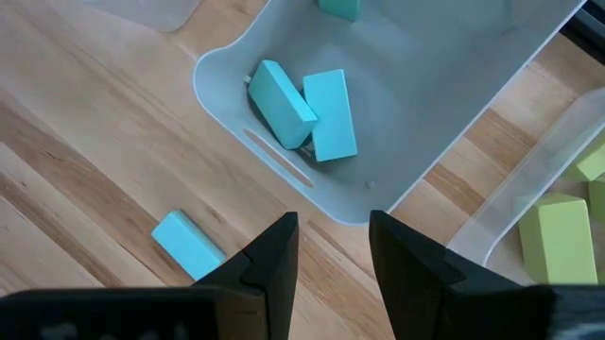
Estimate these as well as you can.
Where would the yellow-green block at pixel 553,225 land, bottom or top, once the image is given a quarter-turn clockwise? bottom
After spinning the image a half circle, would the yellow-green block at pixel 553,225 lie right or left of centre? left
